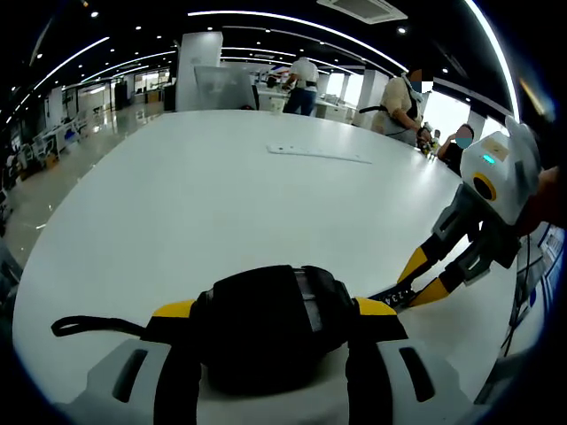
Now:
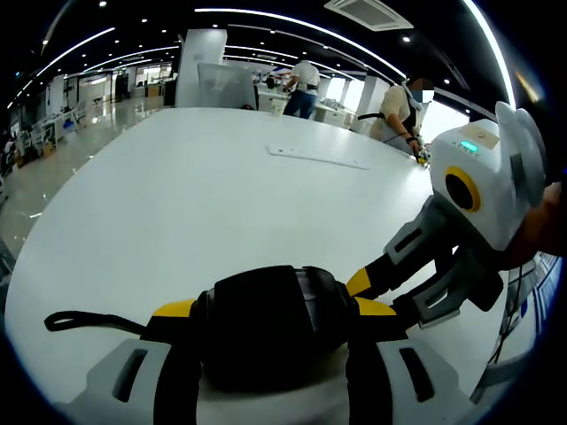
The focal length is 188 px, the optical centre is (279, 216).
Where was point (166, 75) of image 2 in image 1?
[164, 80]
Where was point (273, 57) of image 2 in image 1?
[270, 56]
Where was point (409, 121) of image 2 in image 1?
[411, 113]
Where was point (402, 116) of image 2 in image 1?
[404, 108]
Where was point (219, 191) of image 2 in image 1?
[220, 192]
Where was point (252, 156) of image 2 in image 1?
[253, 155]
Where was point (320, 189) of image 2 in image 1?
[322, 185]
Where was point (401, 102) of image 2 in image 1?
[402, 94]
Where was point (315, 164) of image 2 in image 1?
[317, 160]
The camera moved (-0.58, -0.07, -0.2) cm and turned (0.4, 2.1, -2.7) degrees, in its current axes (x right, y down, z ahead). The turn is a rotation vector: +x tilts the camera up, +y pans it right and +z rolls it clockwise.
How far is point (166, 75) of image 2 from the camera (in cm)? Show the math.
Same point in image 1: (164, 80)
Lens distortion: too large to triangulate
Estimated depth ≈ 338.0 cm
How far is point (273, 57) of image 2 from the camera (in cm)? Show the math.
Same point in image 1: (270, 56)
Lens distortion: too large to triangulate
Estimated depth ≈ 469.1 cm
